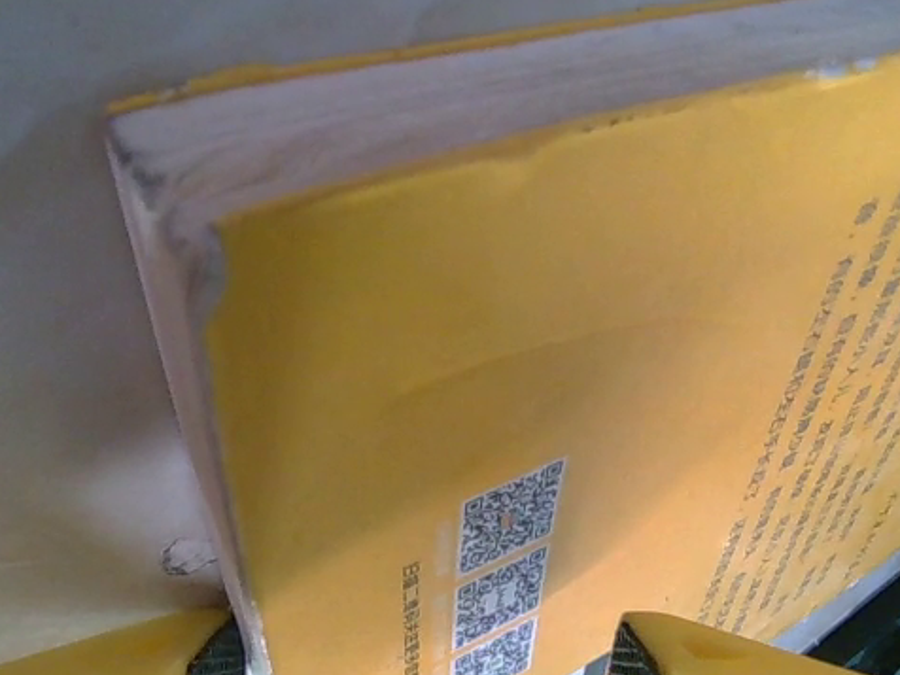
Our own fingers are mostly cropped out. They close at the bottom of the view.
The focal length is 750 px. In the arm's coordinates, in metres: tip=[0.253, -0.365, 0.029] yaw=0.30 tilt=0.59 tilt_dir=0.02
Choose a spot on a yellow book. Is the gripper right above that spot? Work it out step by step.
Yellow book: at (536, 346)
Where the gripper would land: (426, 644)
Error right in the picture: about 0.008 m
Error up in the picture: about 0.045 m
Picture right, in the arm's axes = (cos(yaw), sin(yaw)) = (cos(0.30), sin(0.30)) = (0.955, 0.296)
Picture up, in the arm's axes = (-sin(yaw), cos(yaw)) = (-0.296, 0.955)
Move = error right * picture right + error up * picture up = 0.008 * (0.955, 0.296) + 0.045 * (-0.296, 0.955) = (-0.006, 0.045) m
New position = tip + move = (0.253, -0.365) + (-0.006, 0.045) = (0.247, -0.320) m
Distance to move = sqrt((-0.006)^2 + 0.045^2) = 0.045 m
Lined up (within 0.02 m)? 0.045 >= 0.02, so no
